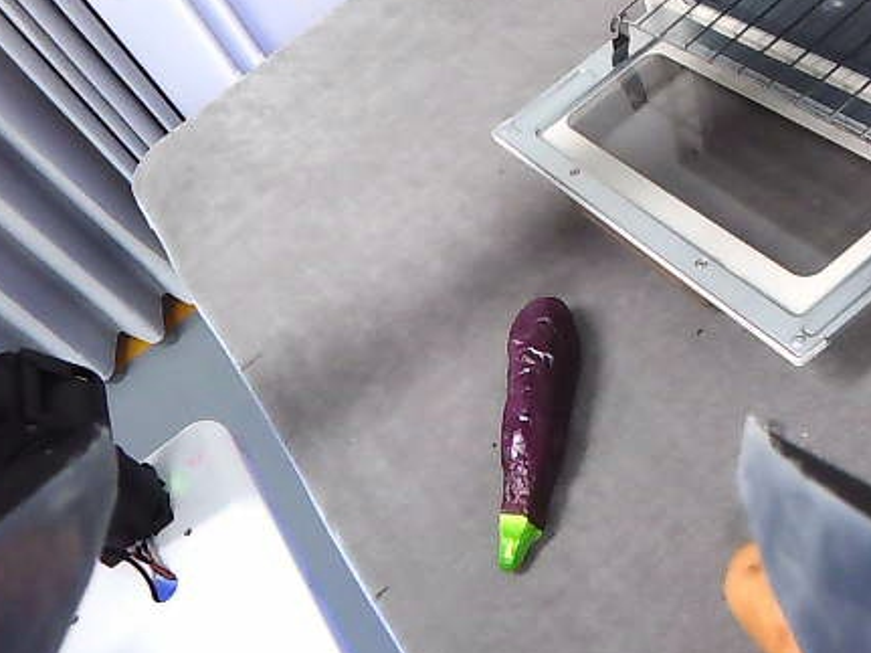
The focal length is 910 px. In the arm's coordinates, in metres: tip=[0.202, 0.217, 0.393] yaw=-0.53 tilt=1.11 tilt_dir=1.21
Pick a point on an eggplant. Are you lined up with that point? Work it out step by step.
Eggplant: at (536, 417)
Going straight down, the gripper lands: below the picture
Gap right in the picture: about -0.055 m
Gap up in the picture: about 0.226 m
Picture right, in the arm's axes = (cos(yaw), sin(yaw)) = (cos(-0.53), sin(-0.53)) = (0.863, -0.506)
Picture up, in the arm's axes = (-sin(yaw), cos(yaw)) = (0.506, 0.863)
Move = gap right * picture right + gap up * picture up = -0.055 * (0.863, -0.506) + 0.226 * (0.506, 0.863) = (0.067, 0.223) m
New position = tip + move = (0.202, 0.217) + (0.067, 0.223) = (0.269, 0.440) m
Distance to move = sqrt(0.067^2 + 0.223^2) = 0.233 m
Lined up (within 0.02 m)? 0.233 >= 0.02, so no
